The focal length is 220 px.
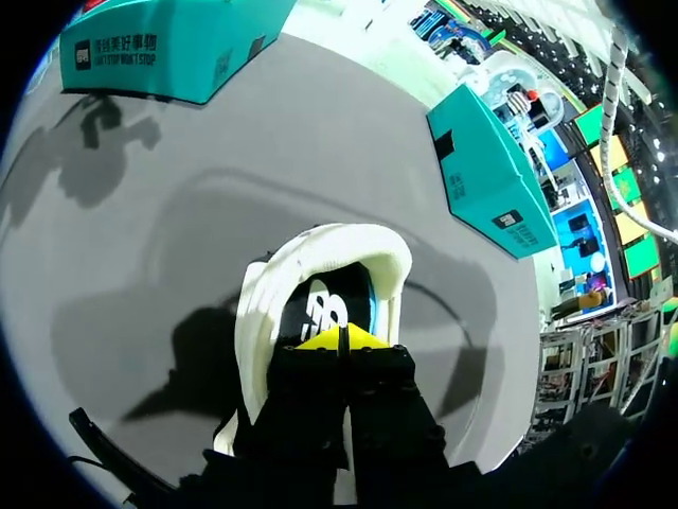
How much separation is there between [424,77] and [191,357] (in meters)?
4.81

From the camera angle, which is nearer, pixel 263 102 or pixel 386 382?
pixel 386 382

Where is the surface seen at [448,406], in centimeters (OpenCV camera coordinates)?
(14.7, 22.7, 22.8)

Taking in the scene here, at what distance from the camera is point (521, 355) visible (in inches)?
15.30

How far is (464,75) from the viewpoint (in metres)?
4.45

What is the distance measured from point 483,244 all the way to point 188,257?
0.47 meters

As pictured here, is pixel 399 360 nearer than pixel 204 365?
Yes

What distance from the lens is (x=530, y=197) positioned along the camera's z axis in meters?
0.27

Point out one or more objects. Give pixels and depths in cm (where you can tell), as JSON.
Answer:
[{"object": "smooth printed insole", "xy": [331, 302]}, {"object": "shoe", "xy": [259, 309], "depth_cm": 9.3}, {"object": "shoebox", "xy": [482, 179], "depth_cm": 30.0}, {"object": "table", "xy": [139, 265]}]

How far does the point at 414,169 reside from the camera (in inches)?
13.40

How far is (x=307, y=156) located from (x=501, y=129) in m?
0.55

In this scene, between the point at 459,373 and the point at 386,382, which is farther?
the point at 459,373

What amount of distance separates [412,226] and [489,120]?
0.844ft

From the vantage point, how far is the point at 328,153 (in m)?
0.26

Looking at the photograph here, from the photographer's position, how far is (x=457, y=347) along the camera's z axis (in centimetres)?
26.6

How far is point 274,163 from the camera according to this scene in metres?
0.22

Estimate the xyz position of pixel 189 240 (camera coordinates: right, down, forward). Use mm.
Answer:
(-128, -3, 154)

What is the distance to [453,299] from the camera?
0.29 m
